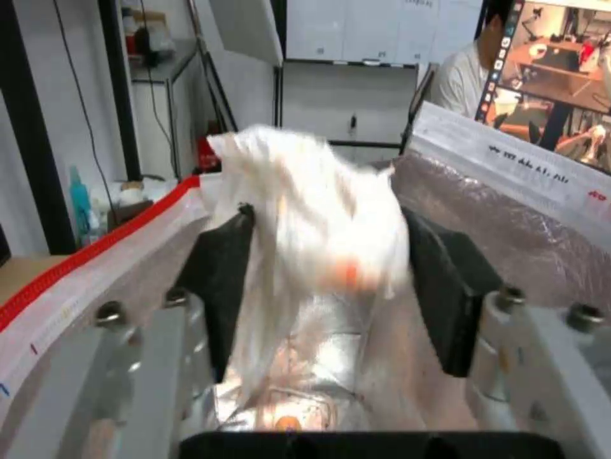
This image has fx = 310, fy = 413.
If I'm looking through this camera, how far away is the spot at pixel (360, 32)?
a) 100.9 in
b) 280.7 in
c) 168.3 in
a

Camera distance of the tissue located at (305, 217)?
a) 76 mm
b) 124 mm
b

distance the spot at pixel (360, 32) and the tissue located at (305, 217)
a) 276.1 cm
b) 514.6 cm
a

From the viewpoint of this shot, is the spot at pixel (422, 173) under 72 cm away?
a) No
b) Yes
b

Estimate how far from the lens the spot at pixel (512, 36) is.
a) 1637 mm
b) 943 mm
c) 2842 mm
b

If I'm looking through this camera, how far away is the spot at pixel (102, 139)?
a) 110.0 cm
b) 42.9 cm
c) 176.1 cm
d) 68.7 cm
a

